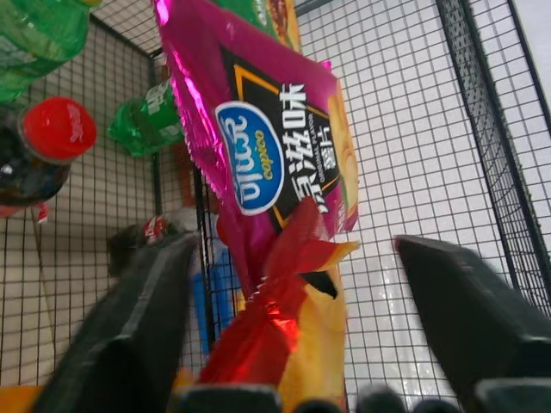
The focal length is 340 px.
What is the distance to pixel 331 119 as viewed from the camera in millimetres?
191

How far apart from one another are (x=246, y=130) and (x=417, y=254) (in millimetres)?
71

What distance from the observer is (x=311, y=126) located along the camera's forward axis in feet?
0.548

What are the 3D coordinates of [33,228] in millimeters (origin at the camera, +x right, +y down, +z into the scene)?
(-197, 17, 279)

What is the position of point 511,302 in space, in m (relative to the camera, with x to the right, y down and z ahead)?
(0.046, 0.018, 0.064)

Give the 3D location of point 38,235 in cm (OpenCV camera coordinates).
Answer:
(-19.4, 2.3, 28.1)

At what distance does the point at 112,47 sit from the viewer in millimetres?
400

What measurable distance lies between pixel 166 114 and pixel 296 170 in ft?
0.769

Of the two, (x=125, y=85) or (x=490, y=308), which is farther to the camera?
(x=125, y=85)

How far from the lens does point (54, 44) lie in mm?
215

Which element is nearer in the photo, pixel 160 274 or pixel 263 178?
pixel 160 274

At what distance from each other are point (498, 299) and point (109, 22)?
0.475 meters

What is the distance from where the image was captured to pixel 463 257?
0.251 feet

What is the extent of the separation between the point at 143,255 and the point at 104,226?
297 mm

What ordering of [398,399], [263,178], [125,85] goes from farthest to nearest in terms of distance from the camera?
1. [125,85]
2. [263,178]
3. [398,399]

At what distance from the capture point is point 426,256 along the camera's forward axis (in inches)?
3.47

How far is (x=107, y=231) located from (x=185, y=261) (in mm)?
294

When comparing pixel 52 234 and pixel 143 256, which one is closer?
pixel 143 256

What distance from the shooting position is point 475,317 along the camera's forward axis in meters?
0.067

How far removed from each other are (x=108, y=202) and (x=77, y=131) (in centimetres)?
19.7

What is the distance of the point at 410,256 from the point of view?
0.098m

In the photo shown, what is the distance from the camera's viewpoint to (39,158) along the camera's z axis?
0.587 feet

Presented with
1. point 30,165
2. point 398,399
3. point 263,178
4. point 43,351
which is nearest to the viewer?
point 398,399
